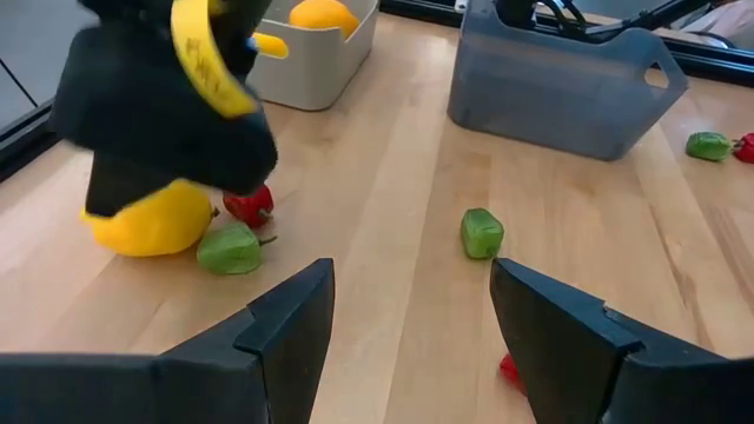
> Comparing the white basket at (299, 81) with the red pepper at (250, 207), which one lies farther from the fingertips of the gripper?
white basket
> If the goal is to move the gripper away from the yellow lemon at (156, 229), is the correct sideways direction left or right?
right
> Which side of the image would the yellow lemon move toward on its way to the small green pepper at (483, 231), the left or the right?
right
